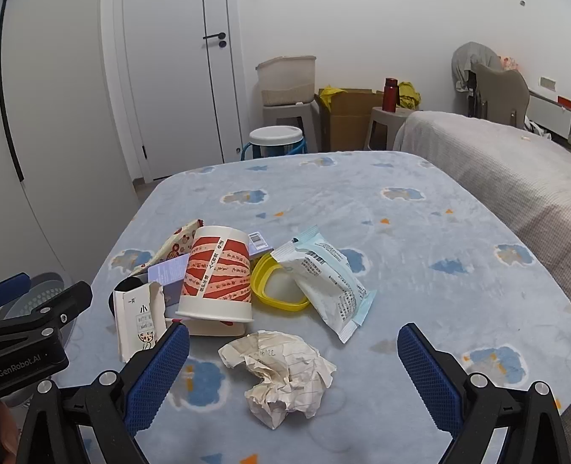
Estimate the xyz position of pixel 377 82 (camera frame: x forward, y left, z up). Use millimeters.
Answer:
(1558, -643, 1082)

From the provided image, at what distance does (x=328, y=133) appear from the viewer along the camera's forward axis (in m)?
1.509

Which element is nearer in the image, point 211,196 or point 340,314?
point 340,314

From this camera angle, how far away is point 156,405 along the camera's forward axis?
0.226ft

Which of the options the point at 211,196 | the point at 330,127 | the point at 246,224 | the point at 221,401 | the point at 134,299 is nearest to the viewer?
the point at 221,401

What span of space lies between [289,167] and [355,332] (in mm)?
437

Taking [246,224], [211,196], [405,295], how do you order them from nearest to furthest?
[405,295], [246,224], [211,196]

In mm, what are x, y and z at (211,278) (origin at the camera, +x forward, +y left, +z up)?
(204, 61, -37)

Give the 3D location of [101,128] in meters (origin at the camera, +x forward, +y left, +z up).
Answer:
(0.719, 0.668, 0.389)

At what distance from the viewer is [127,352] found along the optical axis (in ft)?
0.633

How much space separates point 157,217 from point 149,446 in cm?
39.4

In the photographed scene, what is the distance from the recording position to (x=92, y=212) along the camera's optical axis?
2.258 ft

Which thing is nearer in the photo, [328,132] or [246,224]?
[246,224]

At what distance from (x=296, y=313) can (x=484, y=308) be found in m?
0.218

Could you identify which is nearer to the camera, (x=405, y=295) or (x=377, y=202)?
(x=405, y=295)

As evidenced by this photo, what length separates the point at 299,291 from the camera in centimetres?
27.8

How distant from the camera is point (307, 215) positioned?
0.402m

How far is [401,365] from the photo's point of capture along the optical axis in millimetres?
191

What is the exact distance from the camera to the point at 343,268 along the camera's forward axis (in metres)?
0.244

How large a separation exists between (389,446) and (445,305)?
16.3 cm

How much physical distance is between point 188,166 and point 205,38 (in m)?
0.991

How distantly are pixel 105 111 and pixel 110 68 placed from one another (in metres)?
1.083

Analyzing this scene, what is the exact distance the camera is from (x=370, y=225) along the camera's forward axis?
37.0cm
